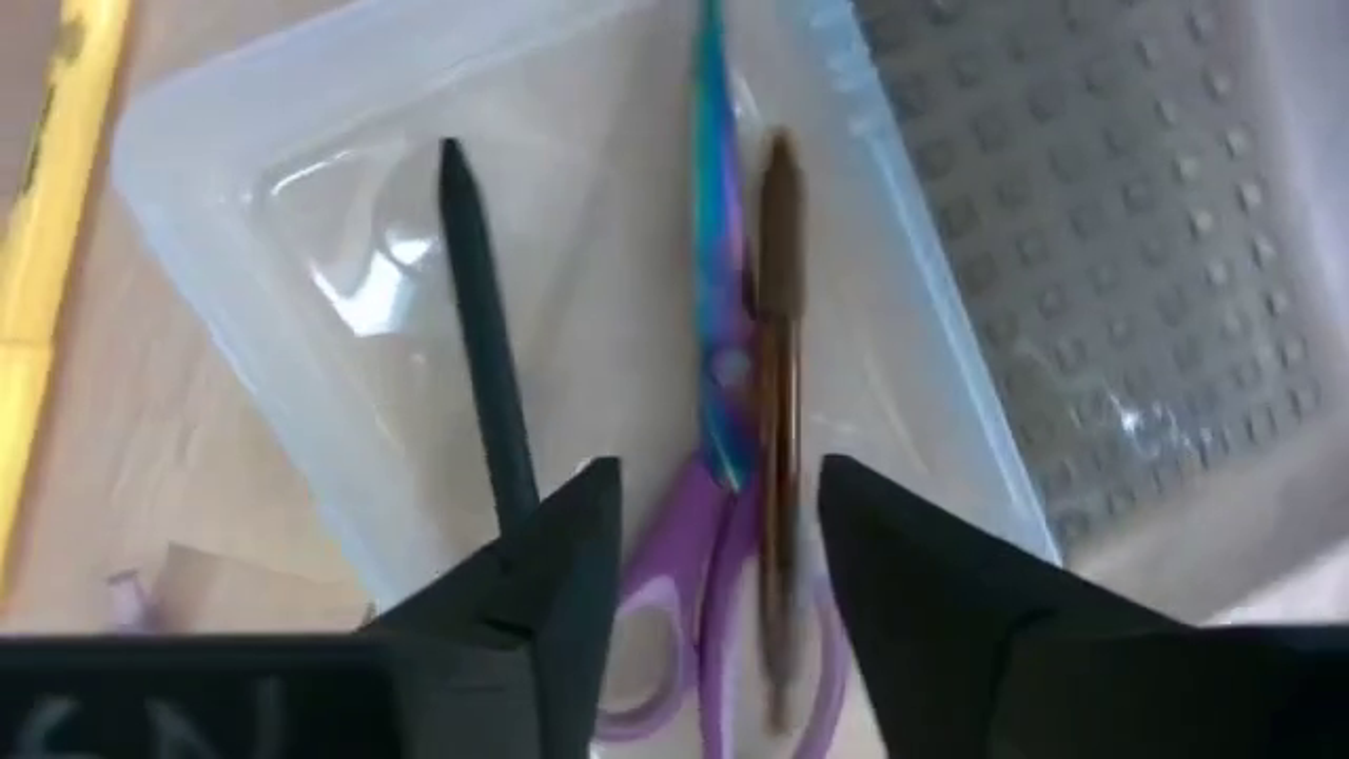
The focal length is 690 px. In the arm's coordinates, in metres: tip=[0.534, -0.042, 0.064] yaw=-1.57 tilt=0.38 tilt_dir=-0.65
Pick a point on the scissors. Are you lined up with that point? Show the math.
Scissors: at (700, 547)
Where the gripper would land: (652, 437)
Error right in the picture ≈ 0.011 m
Error up in the picture ≈ -0.027 m
Picture right, in the arm's axes = (cos(yaw), sin(yaw)) = (cos(-1.57), sin(-1.57)) = (0.001, -1.000)
Picture up, in the arm's axes = (-sin(yaw), cos(yaw)) = (1.000, 0.001)
Move = error right × picture right + error up × picture up = 0.011 × (0.001, -1.000) + (-0.027) × (1.000, 0.001) = (-0.027, -0.011) m
Goal = tip + move = (0.534, -0.042) + (-0.027, -0.011) = (0.507, -0.053) m
Length of the move = √((-0.027)² + (-0.011)²) = 0.029 m
Lined up (within 0.02 m)? 0.029 ≥ 0.02, so no
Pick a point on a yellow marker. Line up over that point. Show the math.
Yellow marker: at (81, 74)
Where the gripper would land: (652, 437)
Error right in the picture ≈ -0.120 m
Error up in the picture ≈ 0.078 m
Picture right, in the arm's axes = (cos(yaw), sin(yaw)) = (cos(-1.57), sin(-1.57)) = (0.001, -1.000)
Picture up, in the arm's axes = (-sin(yaw), cos(yaw)) = (1.000, 0.001)
Move = error right × picture right + error up × picture up = -0.120 × (0.001, -1.000) + 0.078 × (1.000, 0.001) = (0.078, 0.120) m
Goal = tip + move = (0.534, -0.042) + (0.078, 0.120) = (0.612, 0.078) m
Length of the move = √(0.078² + 0.120²) = 0.143 m
Lined up already (within 0.02 m)? 0.143 ≥ 0.02, so no
